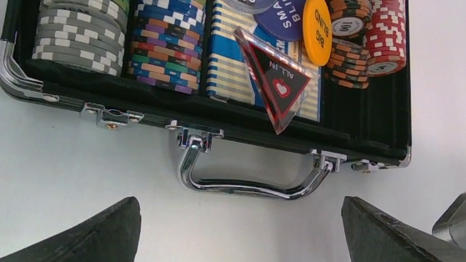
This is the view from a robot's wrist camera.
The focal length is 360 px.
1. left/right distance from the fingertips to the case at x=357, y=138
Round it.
Right 3 inches
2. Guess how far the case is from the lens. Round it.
11 inches
